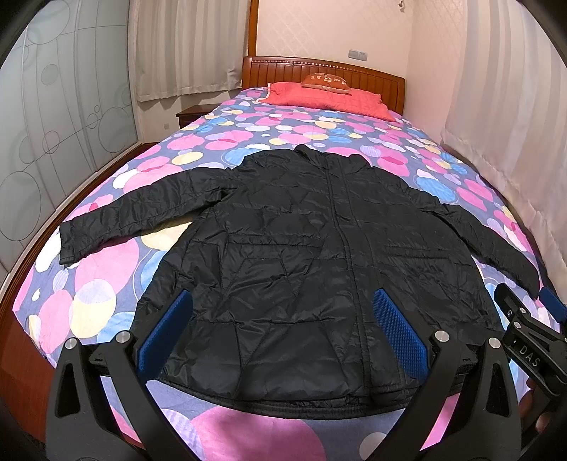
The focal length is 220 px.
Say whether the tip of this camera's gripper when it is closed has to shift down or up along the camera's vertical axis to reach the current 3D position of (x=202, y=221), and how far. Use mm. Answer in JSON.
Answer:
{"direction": "up", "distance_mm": 48}

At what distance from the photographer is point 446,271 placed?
0.30m

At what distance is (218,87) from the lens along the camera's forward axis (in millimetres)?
1664

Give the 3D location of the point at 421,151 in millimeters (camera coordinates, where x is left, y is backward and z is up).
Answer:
(-649, -829, 367)

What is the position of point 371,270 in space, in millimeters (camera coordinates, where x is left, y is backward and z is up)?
(-122, -282, -56)

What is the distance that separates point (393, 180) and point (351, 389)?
0.51 metres

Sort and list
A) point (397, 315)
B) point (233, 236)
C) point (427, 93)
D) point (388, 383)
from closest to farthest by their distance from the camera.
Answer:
point (397, 315)
point (388, 383)
point (233, 236)
point (427, 93)

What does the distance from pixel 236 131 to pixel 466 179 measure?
989 millimetres

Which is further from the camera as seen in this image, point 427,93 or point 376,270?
point 427,93

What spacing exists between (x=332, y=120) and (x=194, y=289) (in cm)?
107.8

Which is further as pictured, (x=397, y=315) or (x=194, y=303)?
(x=194, y=303)

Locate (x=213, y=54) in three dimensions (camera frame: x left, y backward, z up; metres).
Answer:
(0.627, -1.420, 1.576)

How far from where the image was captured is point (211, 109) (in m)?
1.62

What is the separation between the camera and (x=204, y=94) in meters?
1.73

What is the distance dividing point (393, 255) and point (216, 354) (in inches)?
11.38

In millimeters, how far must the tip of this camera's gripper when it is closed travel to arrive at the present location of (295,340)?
108

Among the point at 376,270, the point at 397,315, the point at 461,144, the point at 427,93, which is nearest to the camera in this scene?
the point at 397,315

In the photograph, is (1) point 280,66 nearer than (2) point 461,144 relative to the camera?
No

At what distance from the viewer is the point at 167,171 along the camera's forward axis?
1.712 ft

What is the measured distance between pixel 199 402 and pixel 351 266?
0.25m

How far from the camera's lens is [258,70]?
1531 millimetres

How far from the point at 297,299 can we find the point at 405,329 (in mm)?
184

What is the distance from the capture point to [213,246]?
0.30 meters

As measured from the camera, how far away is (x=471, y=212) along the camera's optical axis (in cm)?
46.9

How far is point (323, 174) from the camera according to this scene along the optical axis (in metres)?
0.51

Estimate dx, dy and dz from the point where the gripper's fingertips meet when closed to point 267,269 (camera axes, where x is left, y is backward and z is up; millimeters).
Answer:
(21, -155, -18)

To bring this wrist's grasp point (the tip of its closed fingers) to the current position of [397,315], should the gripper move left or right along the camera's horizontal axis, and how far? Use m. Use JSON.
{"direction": "right", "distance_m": 0.050}
